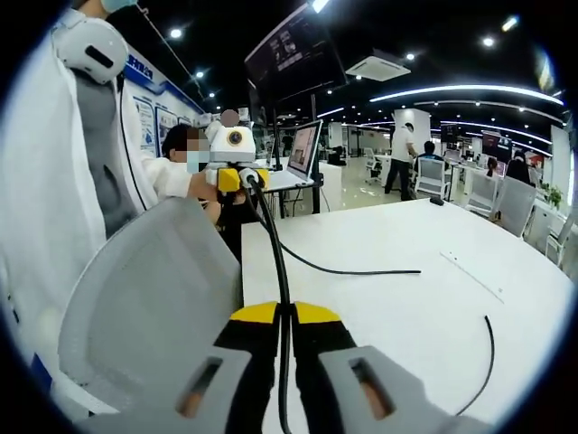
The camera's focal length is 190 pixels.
In terms of distance to the camera, which is greater: the spot at [438, 211] or the spot at [197, 208]?
Answer: the spot at [438, 211]
What's the difference between how far the spot at [354, 187] is and how far the spot at [442, 188] is from the camera? A rough figure will do.
Answer: 2.2 meters
I want to know how far the spot at [371, 132] is from the camera. A rough figure will do.
Answer: 4.9 meters
camera to the spot at [354, 62] distance pls
A rough figure will do.
Answer: 2.2 meters
The spot at [194, 287] is how far from the camera? A rough figure will do.
Answer: 0.3 meters
Quick check: how far is the spot at [442, 188] from the spot at [197, 208]? A rough figure will do.
Answer: 2.9 meters
